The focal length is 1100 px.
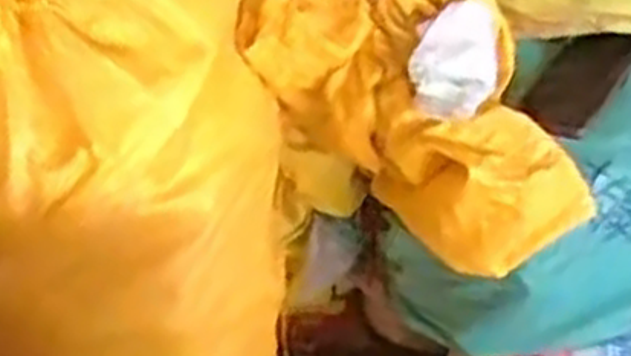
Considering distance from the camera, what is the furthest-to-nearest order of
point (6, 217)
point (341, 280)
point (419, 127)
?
1. point (341, 280)
2. point (419, 127)
3. point (6, 217)

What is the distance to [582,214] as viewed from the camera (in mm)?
949

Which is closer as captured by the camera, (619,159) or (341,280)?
(619,159)

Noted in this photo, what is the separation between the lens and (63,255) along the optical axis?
83.4 centimetres

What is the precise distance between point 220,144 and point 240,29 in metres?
0.100

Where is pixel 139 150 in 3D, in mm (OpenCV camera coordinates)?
(-132, -20, 839)

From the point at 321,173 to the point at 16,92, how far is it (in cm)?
36.2

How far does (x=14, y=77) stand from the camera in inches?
31.61

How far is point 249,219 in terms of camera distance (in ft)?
3.157

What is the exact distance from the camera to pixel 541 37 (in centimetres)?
105.0

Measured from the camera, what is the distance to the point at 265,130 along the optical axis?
3.206ft

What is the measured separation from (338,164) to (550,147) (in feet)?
0.763

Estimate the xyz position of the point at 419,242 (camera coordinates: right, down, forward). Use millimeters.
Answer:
(94, 58, 997)

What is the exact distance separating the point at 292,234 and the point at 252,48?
30.0 cm

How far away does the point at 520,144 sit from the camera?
3.010 ft

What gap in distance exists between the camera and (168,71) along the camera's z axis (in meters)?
0.832

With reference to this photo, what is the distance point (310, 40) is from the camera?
0.951 m

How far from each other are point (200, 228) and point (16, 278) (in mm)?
153

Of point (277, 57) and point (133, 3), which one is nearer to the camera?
point (133, 3)

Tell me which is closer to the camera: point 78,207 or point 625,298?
point 78,207

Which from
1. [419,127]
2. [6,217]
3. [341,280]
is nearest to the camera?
[6,217]

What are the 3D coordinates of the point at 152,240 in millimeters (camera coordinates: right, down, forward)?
(-129, 50, 877)

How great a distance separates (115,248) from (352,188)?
30.8 centimetres
